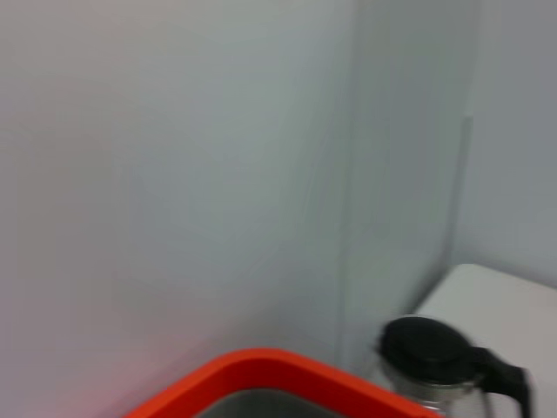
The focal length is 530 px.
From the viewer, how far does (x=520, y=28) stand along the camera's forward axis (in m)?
0.638

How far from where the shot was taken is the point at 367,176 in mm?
459

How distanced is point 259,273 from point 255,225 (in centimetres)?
3.7

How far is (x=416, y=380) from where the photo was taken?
1.326 ft

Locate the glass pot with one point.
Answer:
(435,361)

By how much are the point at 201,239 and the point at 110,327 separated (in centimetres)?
6.7

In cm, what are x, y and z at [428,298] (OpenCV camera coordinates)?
(19.8, 10.9, 67.8)

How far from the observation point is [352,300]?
0.497m

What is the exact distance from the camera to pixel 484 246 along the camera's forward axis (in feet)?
2.478

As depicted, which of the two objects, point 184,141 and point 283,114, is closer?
point 184,141

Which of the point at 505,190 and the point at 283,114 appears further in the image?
the point at 505,190

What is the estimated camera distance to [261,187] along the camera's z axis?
1.076ft

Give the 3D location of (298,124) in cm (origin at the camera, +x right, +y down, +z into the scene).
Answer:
(1.7, -5.7, 34.7)

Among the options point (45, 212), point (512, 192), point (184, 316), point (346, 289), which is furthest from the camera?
point (512, 192)

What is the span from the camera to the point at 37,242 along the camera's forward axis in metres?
0.211

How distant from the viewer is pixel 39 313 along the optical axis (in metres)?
0.220

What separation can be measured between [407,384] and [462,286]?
1.079ft

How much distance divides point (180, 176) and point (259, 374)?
129 mm
